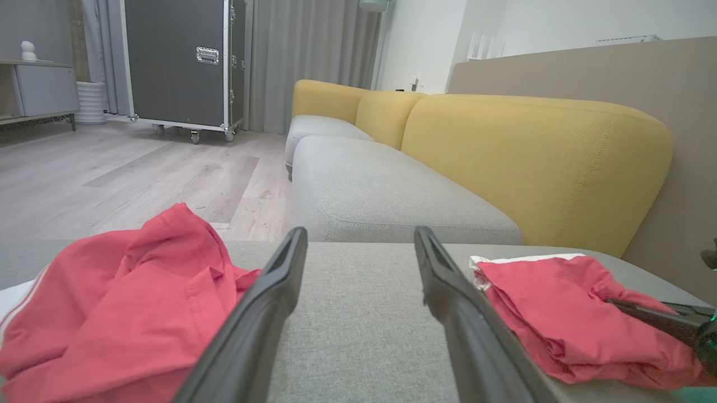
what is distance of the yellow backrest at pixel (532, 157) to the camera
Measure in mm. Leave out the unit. 764
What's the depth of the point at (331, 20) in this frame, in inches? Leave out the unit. 119.9
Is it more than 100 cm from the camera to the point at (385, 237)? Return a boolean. false
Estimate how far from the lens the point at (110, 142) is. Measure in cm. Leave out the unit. 191.9
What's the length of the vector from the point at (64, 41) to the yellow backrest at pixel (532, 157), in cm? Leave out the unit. 355.3
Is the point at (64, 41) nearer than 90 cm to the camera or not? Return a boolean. false
